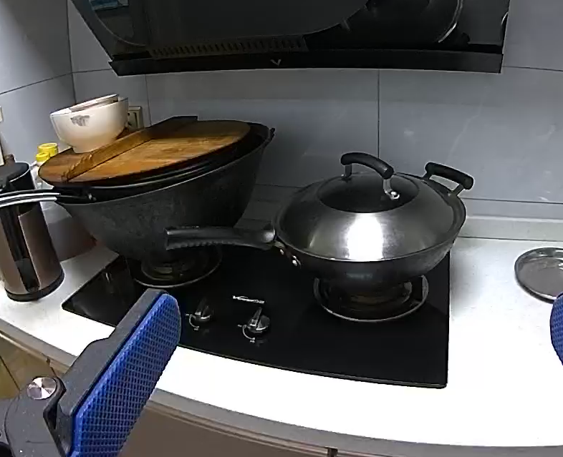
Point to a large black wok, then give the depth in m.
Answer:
[165,194], 1.031 m

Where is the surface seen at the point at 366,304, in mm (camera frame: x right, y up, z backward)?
(220, -204, -1149)

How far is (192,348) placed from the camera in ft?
3.590

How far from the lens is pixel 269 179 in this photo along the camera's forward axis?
163.3cm

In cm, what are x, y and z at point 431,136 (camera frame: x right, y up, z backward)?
(48.4, 29.5, -135.3)

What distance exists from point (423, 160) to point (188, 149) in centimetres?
76.4

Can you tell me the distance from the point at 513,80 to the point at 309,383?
106.1 centimetres

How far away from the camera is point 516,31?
110.5 cm

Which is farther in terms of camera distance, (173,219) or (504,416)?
(173,219)

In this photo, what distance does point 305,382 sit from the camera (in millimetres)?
968

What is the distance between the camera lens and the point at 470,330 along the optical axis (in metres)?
1.038

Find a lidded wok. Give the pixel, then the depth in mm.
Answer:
(369, 228), 1004 mm

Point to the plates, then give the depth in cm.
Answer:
[559,273], 115.9 cm

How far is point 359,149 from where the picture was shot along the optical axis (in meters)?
1.460

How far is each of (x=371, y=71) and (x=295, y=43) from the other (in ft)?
1.453

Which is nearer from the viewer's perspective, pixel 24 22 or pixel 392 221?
pixel 392 221

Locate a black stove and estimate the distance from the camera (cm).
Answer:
(286,322), 115.3 cm

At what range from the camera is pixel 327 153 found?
1.505m

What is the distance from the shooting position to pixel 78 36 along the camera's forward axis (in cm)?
165.7

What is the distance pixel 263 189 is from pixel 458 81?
808 mm
